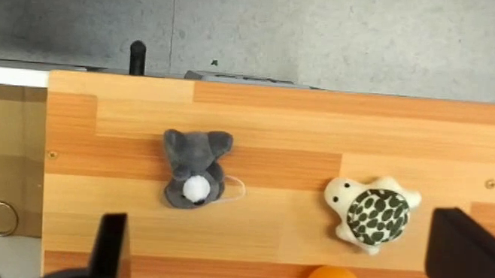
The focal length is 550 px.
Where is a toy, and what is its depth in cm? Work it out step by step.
Pixel: (374, 206)
Edge pixels: (327, 186), (403, 229)
Size in the image = sqrt((403 - 327)^2 + (229 - 186)^2) = 87 px
Real size: about 6.4 cm
Depth = focal length * real size / size in the image = 550 * 6.4 / 87 = 40.5 cm
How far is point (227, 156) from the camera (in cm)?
42.5
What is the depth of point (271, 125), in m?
0.422
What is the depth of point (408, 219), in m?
0.412
